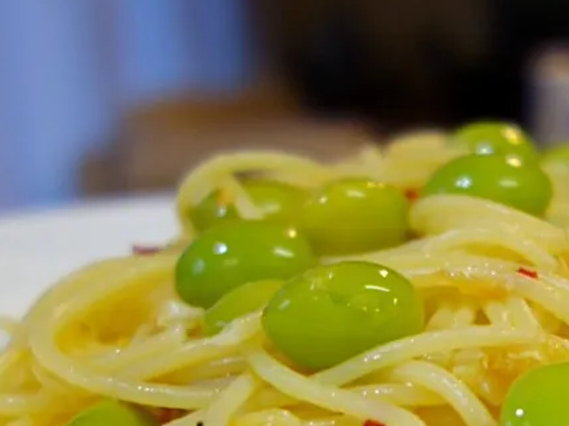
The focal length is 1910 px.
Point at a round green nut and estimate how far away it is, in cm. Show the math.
Pixel: (341, 313)
Edges: (264, 329), (419, 296)
Apparent size = √((419 - 264)² + (329 - 296)²) = 158 px
Physical size ≈ 2.0 cm
Distance from the camera = focal length × physical size / apparent size = 1910 × 2.0 / 158 = 24.2 cm
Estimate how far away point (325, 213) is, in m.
0.267
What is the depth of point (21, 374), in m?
0.267
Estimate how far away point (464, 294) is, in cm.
25.8
